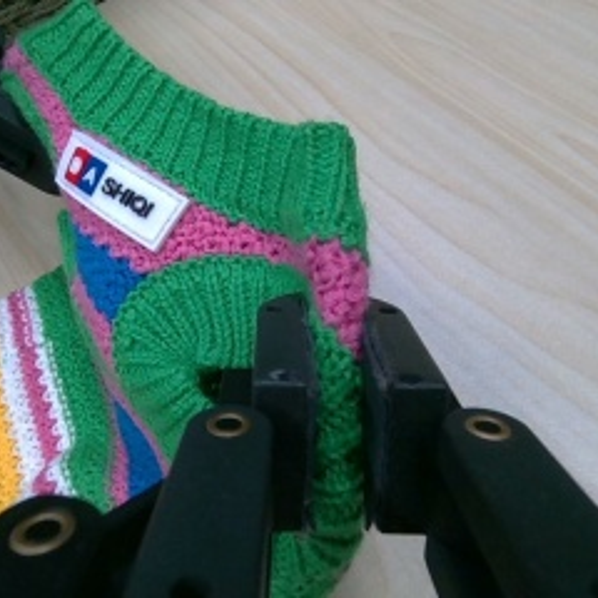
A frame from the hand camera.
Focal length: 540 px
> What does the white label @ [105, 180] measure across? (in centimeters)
The white label @ [105, 180] has a width of 1.6 centimeters.
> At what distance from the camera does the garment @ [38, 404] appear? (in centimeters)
The z-distance from the camera to the garment @ [38, 404] is 18.2 centimeters.
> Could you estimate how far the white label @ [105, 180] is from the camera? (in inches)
In this image, the depth of the white label @ [105, 180] is roughly 5.8 inches.
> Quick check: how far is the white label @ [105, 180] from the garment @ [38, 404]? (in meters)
From the white label @ [105, 180] to the garment @ [38, 404] it is 0.083 meters.
